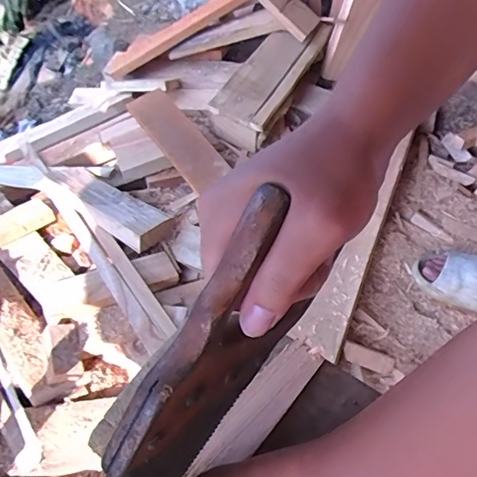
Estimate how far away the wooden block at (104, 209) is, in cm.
120.5
